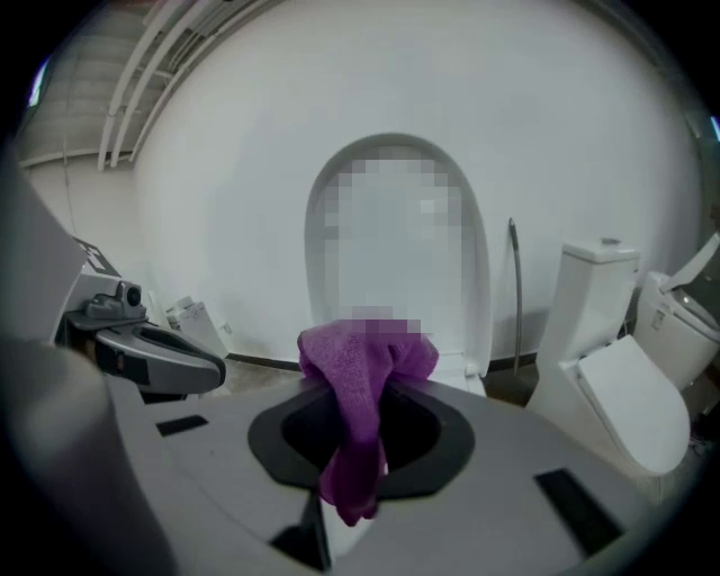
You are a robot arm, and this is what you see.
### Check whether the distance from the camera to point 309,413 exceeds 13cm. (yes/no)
no

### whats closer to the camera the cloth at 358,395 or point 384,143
the cloth at 358,395

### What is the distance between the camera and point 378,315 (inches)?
about 15.7in

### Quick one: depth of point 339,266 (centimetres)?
about 38.5cm

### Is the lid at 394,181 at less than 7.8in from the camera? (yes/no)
no

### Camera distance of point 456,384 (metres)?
about 0.334m

